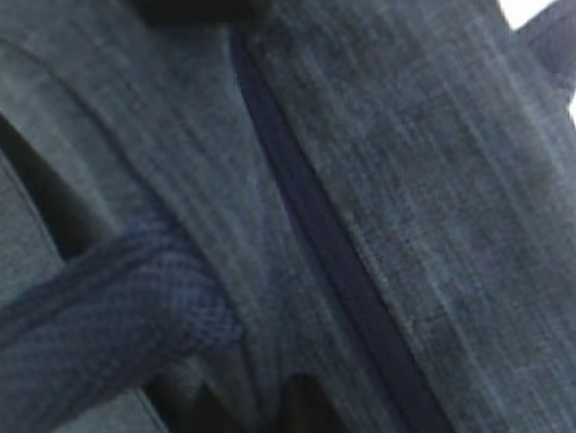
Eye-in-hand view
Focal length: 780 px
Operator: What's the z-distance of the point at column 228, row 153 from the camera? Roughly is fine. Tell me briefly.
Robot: The camera is 4 inches from the point at column 228, row 153.
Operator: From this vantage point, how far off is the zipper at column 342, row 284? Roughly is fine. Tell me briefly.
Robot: 5 inches from the camera.
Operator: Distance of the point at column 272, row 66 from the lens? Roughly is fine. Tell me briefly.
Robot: Somewhere near 5 inches.
